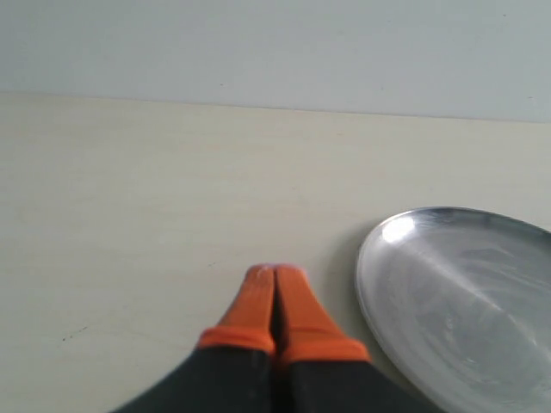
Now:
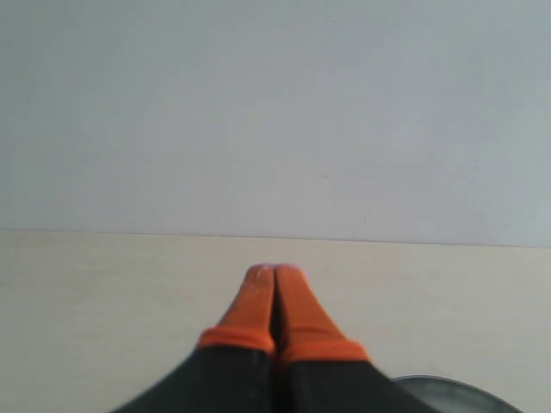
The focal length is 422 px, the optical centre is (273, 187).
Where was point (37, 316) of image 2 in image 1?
[36, 154]
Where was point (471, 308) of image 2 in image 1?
[499, 166]
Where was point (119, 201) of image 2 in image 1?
[120, 59]
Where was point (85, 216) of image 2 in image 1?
[85, 77]
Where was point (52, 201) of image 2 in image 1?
[49, 57]
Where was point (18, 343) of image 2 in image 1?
[16, 174]
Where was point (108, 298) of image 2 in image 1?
[113, 145]
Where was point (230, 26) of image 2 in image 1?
out of view
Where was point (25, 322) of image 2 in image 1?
[23, 158]
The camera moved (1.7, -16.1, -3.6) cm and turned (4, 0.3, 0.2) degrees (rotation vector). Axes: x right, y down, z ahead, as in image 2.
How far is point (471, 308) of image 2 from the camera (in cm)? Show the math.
Match in image 1: (499, 166)
Lens distortion: small
Without the rotation = (499, 166) rotated by (-4, -0.3, -0.2) degrees = (496, 195)
Shift in y = 195 − 308 = -113 px
Pixels from centre = 195 − 187 = 8 px
Depth = (focal length × move down − pixels from centre × move ahead) / shift = (422 × (-16.1) − 8 × (-3.6)) / (-113) = (-6794.2 − (-28.8)) / (-113) = -6765.4 / (-113) = 59.9 cm
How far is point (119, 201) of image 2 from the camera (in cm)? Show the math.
Match in image 1: (120, 59)
Lens distortion: small
Without the rotation = (120, 59) rotated by (-4, -0.3, -0.2) degrees = (120, 91)
Shift in y = 91 − 201 = -110 px
Pixels from centre = 91 − 187 = -96 px
Depth = (focal length × move down − pixels from centre × move ahead) / shift = (422 × (-16.1) − (-96) × (-3.6)) / (-110) = (-6794.2 − 345.6) / (-110) = -7139.8 / (-110) = 64.9 cm
